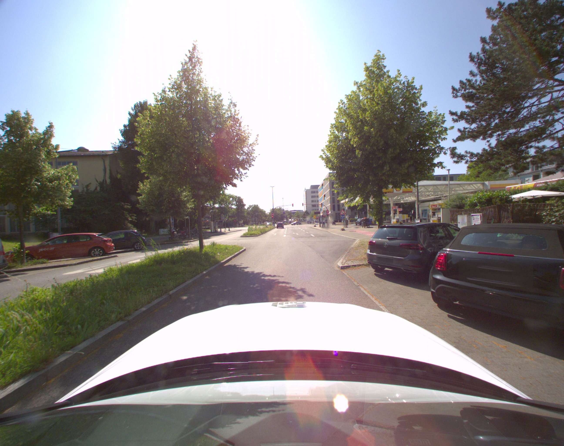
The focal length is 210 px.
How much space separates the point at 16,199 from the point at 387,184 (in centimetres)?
1647

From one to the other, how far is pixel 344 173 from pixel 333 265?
4647mm

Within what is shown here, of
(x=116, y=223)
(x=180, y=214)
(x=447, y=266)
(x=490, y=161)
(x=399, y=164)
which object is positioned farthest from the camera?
(x=116, y=223)

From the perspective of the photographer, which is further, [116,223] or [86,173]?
[86,173]

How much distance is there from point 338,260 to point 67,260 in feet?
41.5

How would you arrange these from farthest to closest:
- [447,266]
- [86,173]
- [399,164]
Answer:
[86,173], [399,164], [447,266]

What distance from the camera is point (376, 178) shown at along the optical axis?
329 inches

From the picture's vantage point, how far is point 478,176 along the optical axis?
11.5 meters

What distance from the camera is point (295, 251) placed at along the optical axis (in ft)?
36.0

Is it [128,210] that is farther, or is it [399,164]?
[128,210]

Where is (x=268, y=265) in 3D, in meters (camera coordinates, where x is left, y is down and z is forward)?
(0.62, 1.52, 7.49)

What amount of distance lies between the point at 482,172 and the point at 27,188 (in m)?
22.7

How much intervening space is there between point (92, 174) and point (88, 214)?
27.2 feet

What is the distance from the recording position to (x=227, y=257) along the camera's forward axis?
27.9 ft

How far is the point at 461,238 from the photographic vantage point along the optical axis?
358cm

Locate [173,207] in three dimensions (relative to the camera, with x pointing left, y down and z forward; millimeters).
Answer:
(10751, -1333, 20130)

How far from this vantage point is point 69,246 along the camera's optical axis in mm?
10999

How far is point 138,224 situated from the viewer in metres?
34.4

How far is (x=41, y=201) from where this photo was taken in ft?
30.1

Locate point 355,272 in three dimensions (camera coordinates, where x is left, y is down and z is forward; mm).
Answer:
(-2052, 1470, 6252)

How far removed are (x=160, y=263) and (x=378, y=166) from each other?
28.3 ft

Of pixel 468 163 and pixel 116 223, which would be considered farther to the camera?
pixel 116 223

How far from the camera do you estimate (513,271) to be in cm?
275
